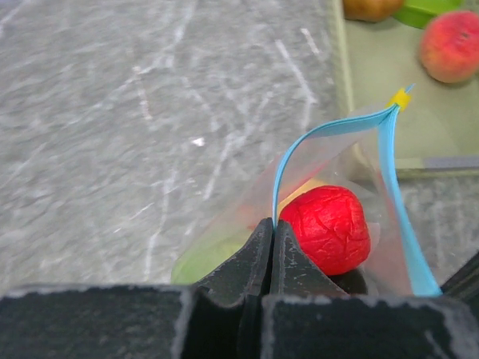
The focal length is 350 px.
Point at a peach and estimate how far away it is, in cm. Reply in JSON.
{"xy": [453, 45], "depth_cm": 38.9}
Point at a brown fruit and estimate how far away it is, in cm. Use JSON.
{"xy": [364, 9], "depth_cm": 42.2}
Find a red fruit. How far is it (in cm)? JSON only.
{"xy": [324, 213], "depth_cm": 22.6}
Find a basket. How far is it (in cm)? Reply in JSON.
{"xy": [475, 129], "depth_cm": 43.2}
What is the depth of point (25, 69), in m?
0.412
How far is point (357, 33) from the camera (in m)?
0.458
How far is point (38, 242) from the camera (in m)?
0.360
